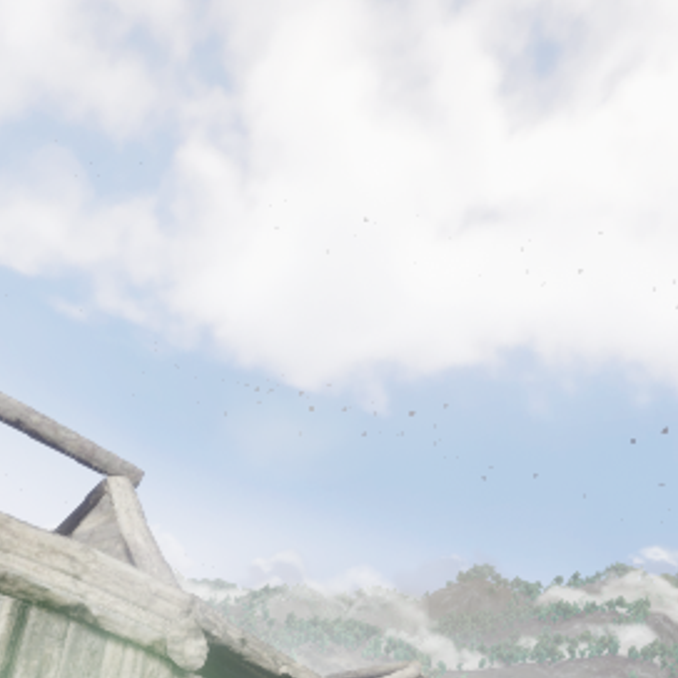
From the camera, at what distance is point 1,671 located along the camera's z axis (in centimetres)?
727

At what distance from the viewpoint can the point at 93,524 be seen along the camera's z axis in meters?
13.2

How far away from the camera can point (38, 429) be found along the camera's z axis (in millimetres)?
13094

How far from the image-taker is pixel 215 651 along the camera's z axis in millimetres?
9044

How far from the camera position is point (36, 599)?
7.83 m
